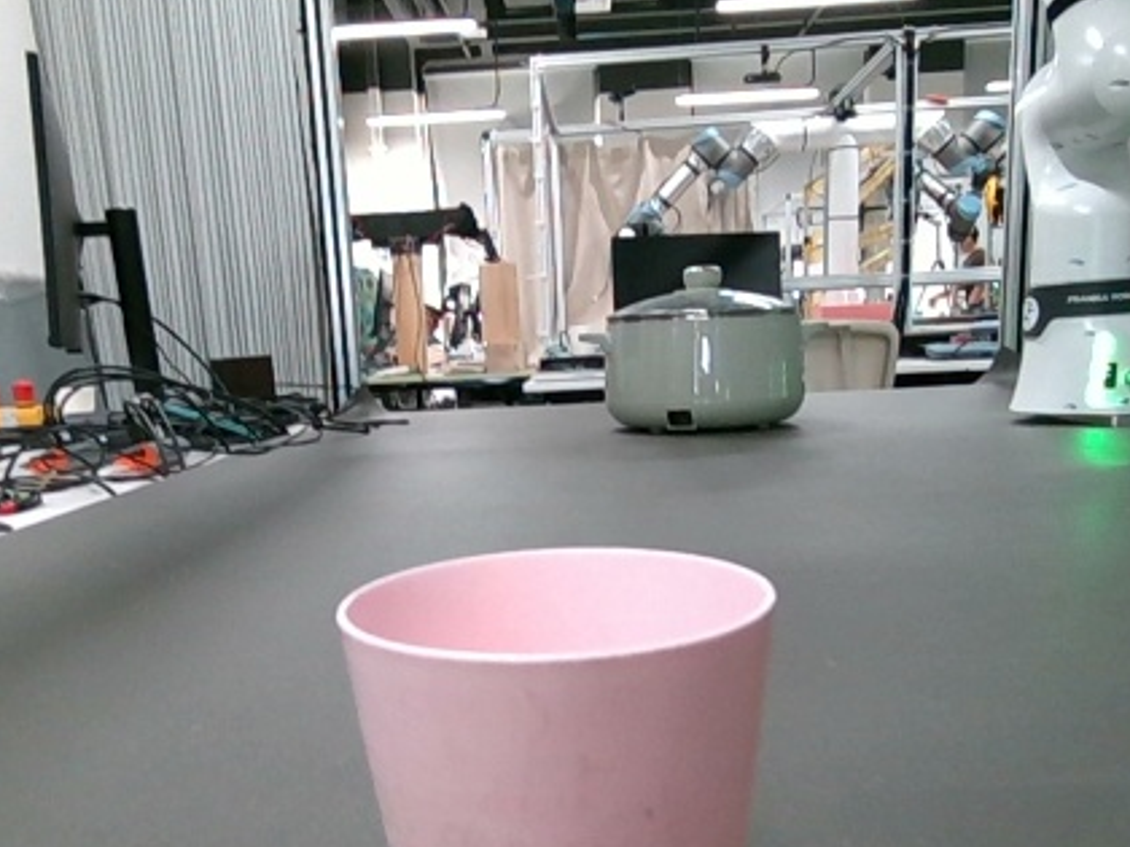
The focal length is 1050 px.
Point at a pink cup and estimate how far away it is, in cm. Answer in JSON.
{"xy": [558, 700], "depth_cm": 15.1}
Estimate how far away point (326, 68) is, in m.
1.76
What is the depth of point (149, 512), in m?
0.87
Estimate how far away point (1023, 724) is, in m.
0.33
